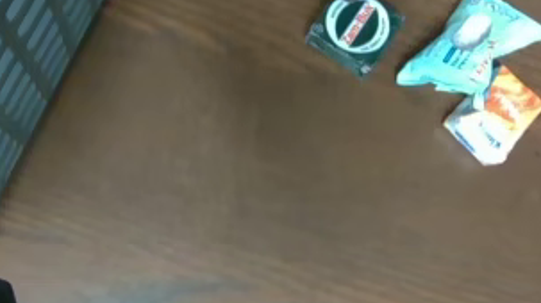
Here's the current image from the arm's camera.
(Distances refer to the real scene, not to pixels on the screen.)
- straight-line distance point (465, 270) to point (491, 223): 4.7 centimeters
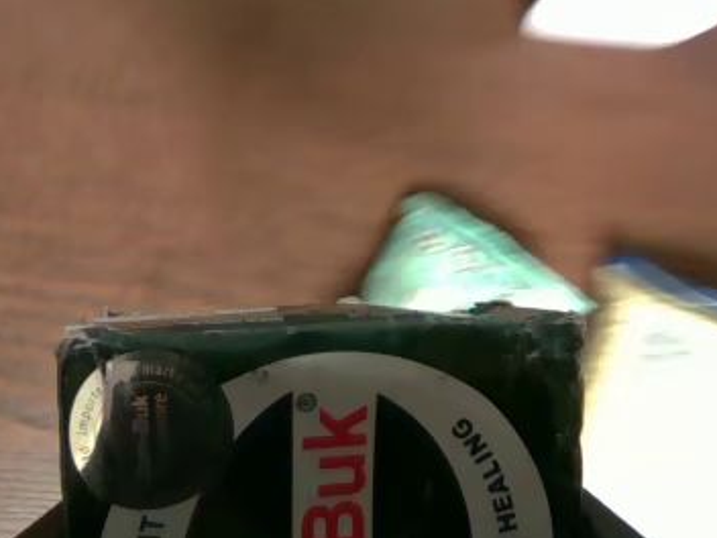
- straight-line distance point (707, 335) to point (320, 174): 17.5 centimeters
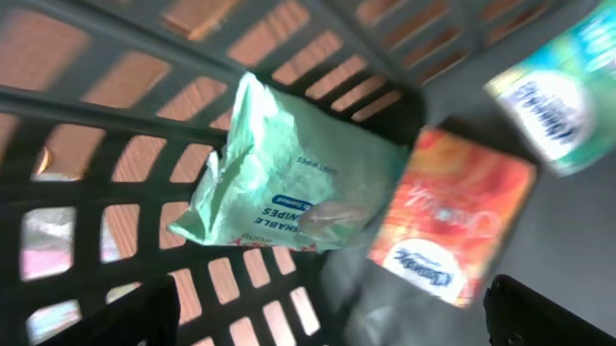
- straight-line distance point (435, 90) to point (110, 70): 14.5 centimeters
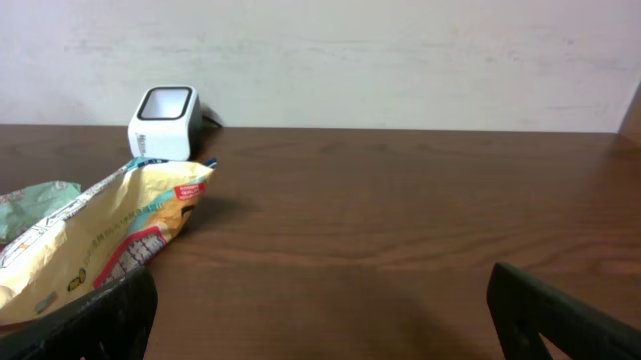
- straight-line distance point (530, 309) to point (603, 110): 68.5 centimeters
